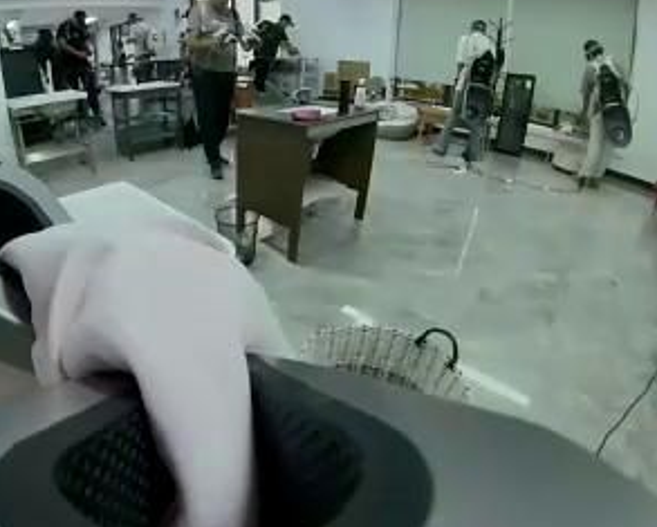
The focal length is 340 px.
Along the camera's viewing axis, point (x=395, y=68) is 5.30m out.
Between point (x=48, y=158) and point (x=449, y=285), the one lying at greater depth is point (x=48, y=158).
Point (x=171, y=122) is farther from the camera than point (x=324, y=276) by 1.62m.
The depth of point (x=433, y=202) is 2.83m.
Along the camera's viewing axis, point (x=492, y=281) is 1.97m out.
